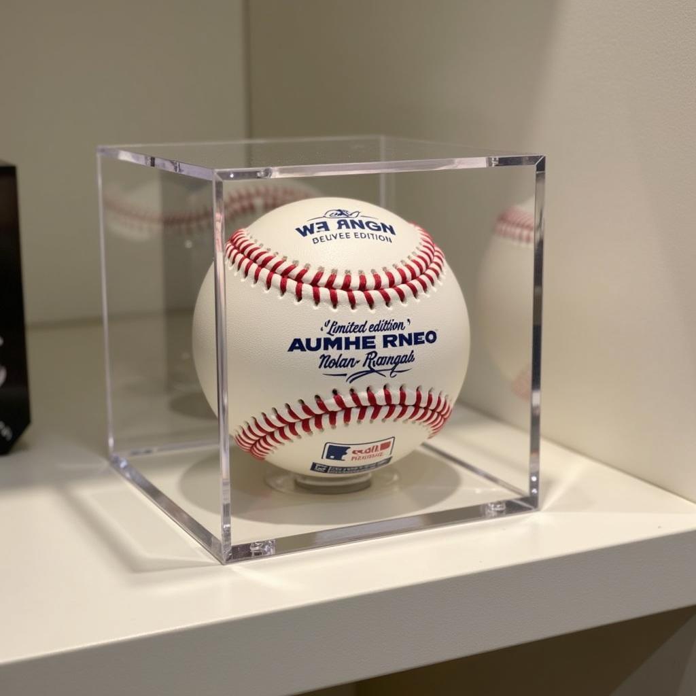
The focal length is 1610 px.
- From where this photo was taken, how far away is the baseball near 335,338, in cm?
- 39.9 cm
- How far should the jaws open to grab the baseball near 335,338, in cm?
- 7.0 cm
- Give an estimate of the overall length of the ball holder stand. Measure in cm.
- 3.7 cm
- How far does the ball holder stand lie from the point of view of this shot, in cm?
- 44.2 cm
